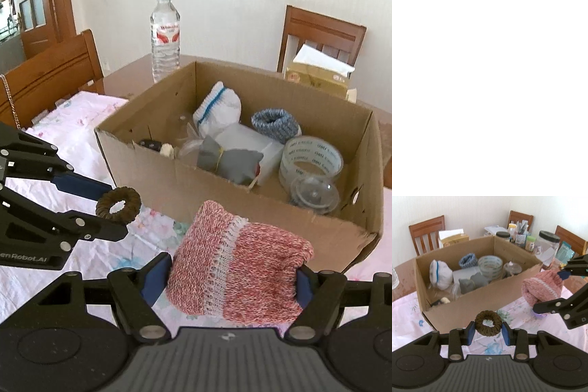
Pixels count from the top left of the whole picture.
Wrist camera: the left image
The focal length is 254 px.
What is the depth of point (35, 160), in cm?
14.8
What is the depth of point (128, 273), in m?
0.091
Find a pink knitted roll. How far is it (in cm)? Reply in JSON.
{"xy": [240, 265], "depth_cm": 12.0}
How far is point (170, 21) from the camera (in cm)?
41.7
